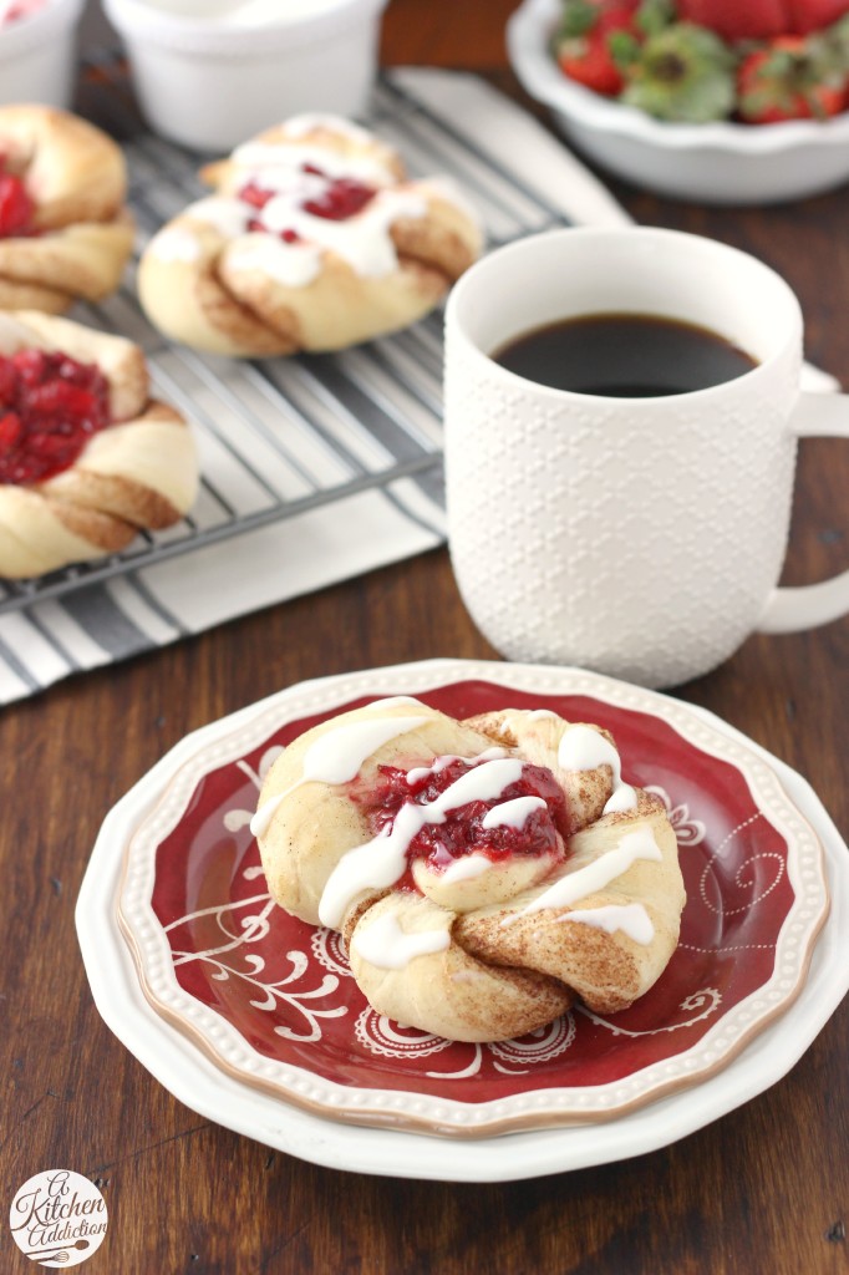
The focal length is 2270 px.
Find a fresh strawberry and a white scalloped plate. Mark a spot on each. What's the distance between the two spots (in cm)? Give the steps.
Fresh strawberry: at (682, 75), depth ≈ 80.5 cm
White scalloped plate: at (396, 1057), depth ≈ 49.3 cm
Gap across the image ≈ 30.6 cm
Depth gap = 80.5 − 49.3 = 31.2 cm
Total distance = √(gap across the image² + depth gap²) = √(30.6² + 31.2²) = 43.7 cm
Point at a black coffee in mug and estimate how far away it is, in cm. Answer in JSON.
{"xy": [625, 355], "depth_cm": 60.3}
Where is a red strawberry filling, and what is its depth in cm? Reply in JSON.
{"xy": [467, 814], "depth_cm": 50.7}
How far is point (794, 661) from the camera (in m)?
0.630
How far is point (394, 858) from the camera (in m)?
0.505
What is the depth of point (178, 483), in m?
0.654
